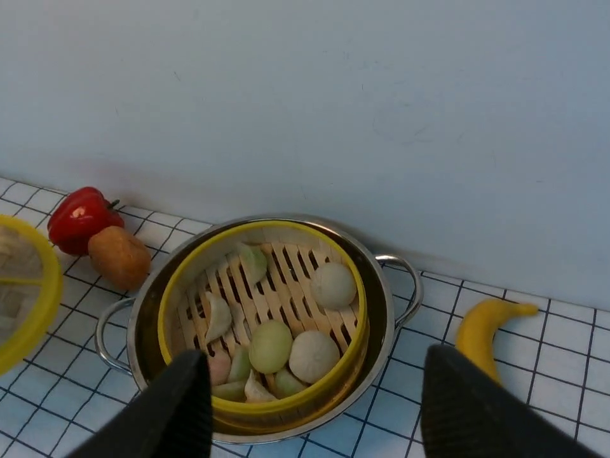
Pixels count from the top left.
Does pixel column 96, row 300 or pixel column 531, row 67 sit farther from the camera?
pixel column 96, row 300
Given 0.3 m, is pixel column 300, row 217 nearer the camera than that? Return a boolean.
false
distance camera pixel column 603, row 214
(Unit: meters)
about 0.555 m
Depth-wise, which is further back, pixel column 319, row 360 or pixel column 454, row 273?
pixel column 454, row 273
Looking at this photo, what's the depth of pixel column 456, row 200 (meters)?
about 0.610 m
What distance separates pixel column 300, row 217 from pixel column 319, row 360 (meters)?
about 0.208 m
